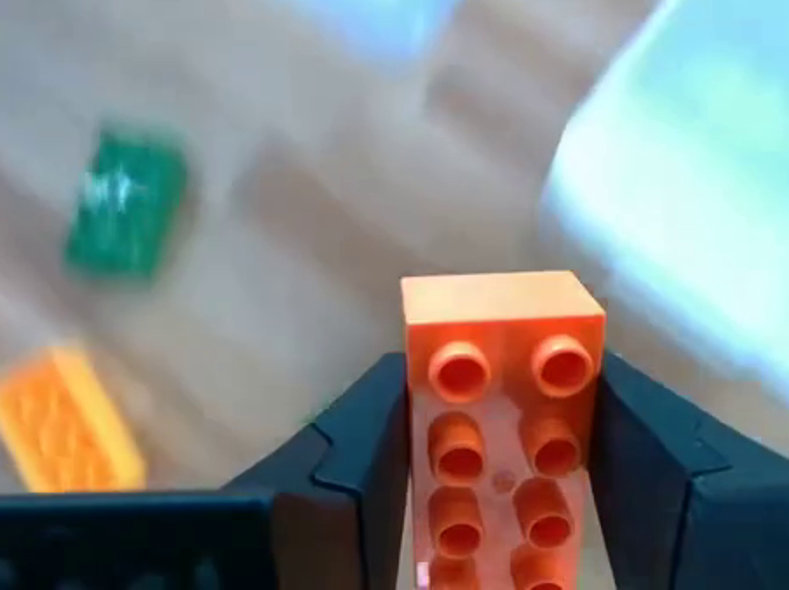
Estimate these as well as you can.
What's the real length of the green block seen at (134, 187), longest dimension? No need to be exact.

~6 centimetres

